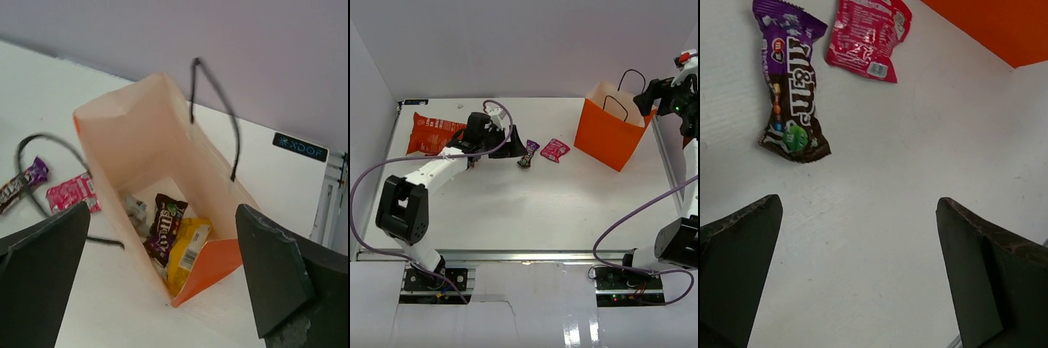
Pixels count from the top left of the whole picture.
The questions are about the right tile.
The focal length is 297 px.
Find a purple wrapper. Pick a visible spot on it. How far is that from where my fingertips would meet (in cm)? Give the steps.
Where the fingertips would meet: at (857, 203), depth ~ 14.9 cm
Purple wrapper: at (789, 81), depth ~ 23.2 cm
Ahead = object depth - fingertip depth = 23.2 - 14.9 = 8.3 cm
Right of the fingertips ~ -5.6 cm
Down from the fingertips ~ -8.7 cm
Total distance = sqrt(ahead**2 + right**2 + down**2) = sqrt(8.3**2 + (-5.6)**2 + (-8.7)**2) = 13.3 cm
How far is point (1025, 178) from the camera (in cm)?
47.0
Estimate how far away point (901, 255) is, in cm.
34.0
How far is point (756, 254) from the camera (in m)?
0.119
